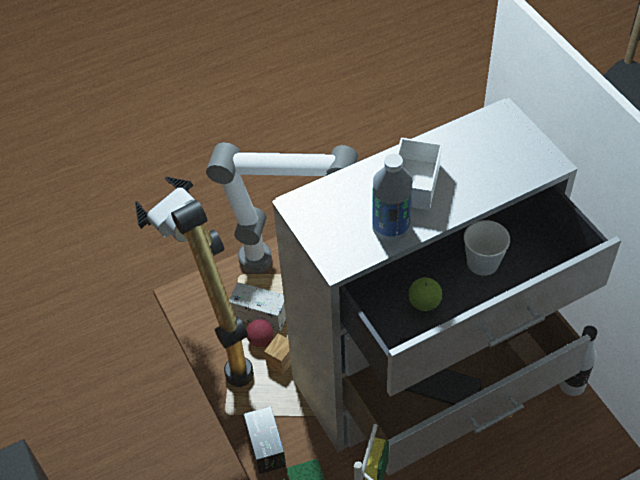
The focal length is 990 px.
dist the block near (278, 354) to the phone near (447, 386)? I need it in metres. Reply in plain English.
Approximately 0.42 m.

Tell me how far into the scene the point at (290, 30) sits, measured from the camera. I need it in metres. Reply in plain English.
4.18 m, roughly.

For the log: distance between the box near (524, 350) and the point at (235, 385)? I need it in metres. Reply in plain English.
About 0.68 m apart.

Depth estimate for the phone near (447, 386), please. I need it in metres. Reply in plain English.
I'd say 2.09 m.

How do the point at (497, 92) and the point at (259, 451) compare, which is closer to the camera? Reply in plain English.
The point at (259, 451), I think.

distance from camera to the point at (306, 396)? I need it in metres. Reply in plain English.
It's about 2.26 m away.

